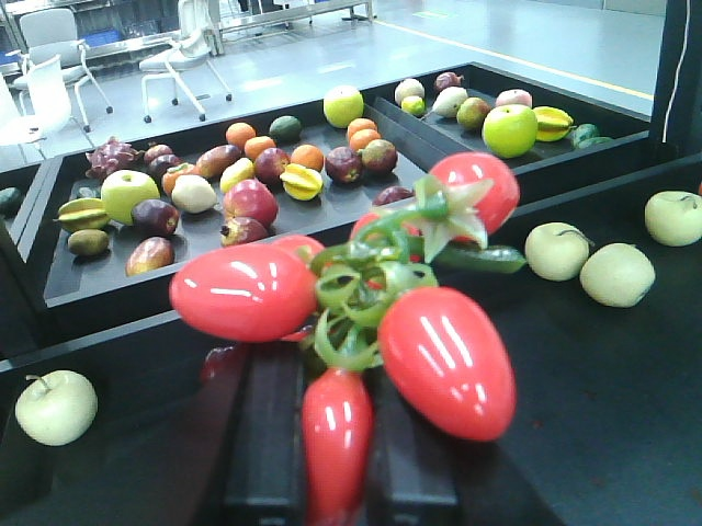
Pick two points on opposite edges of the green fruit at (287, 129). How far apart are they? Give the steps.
Real size ≈ 8.0 cm
Opposite edges: (270, 125), (299, 133)
Size in pixels = sqrt((299 - 270)^2 + (133 - 125)^2) = 30 px
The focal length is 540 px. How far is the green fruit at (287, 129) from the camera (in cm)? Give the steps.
Distance = focal length * real size / size in pixels = 540 * 8.0 / 30 = 144.0 cm
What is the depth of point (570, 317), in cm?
71.4
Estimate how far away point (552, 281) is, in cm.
78.5
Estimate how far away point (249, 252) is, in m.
0.117
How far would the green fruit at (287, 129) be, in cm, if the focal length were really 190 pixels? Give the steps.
Distance = focal length * real size / size in pixels = 190 * 8.0 / 30 = 50.7 cm
